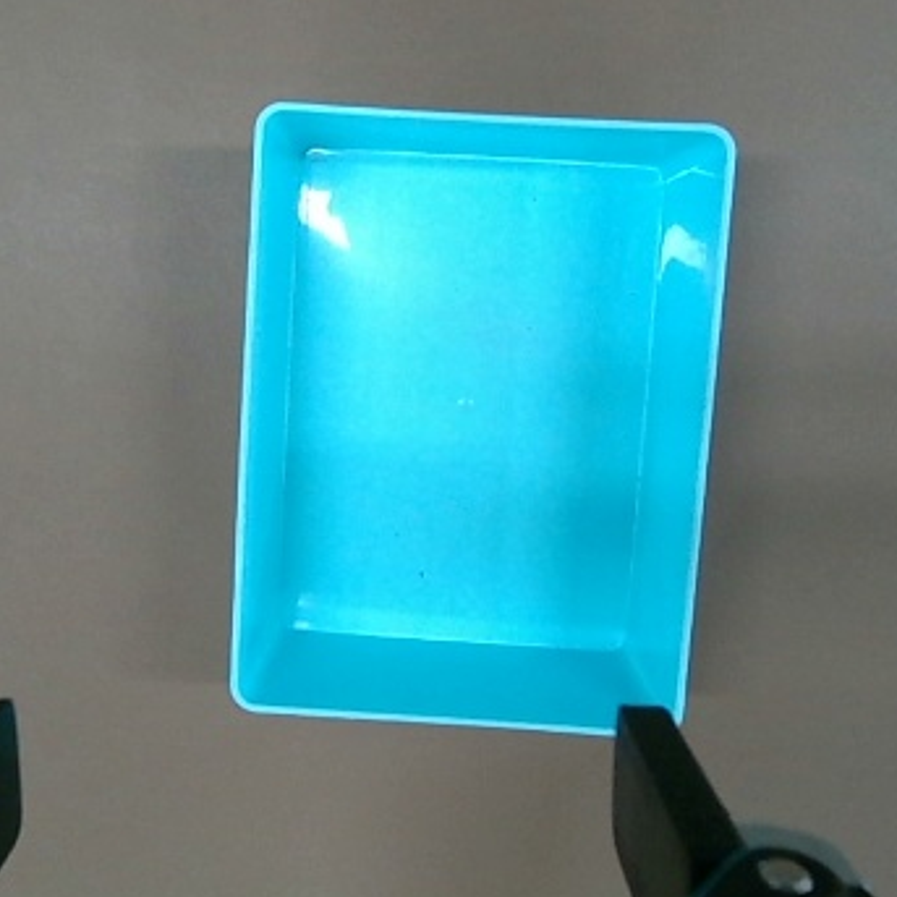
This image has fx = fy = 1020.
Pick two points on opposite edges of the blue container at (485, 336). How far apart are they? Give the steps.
Real size ~ 32.6 cm
Opposite edges: (464, 723), (496, 115)
Size in pixels = sqrt((496 - 464)**2 + (723 - 115)**2) = 609 px
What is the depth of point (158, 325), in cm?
62.7
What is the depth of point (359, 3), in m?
0.60
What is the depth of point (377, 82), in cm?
60.8
